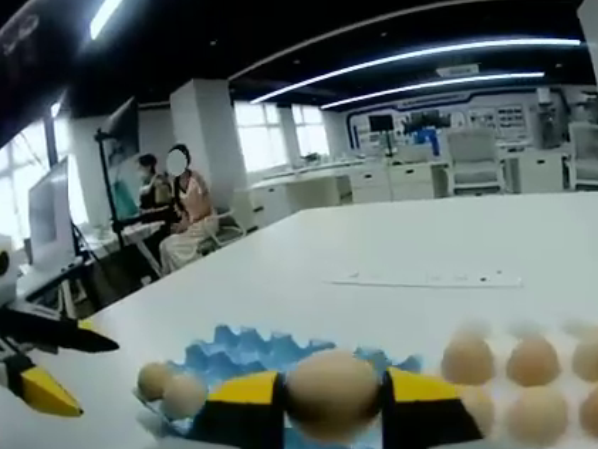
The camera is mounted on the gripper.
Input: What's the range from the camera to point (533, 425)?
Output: Approximately 99 mm.
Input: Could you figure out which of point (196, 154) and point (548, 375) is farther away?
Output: Point (196, 154).
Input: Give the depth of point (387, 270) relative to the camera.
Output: Approximately 465 mm.
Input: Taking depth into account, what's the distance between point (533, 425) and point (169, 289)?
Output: Approximately 648 mm.
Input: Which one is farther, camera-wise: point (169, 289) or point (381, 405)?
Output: Point (169, 289).
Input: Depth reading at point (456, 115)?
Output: Approximately 5190 mm.
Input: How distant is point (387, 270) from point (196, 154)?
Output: Approximately 4147 mm.
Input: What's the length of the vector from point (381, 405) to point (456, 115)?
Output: Approximately 6419 mm.
